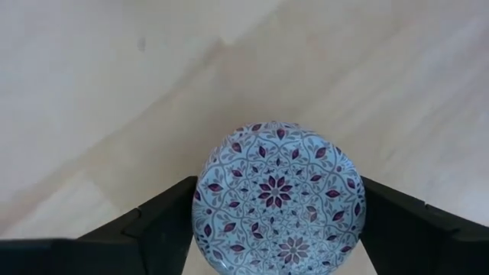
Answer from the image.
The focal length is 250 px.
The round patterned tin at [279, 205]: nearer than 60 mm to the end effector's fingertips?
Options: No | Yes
Yes
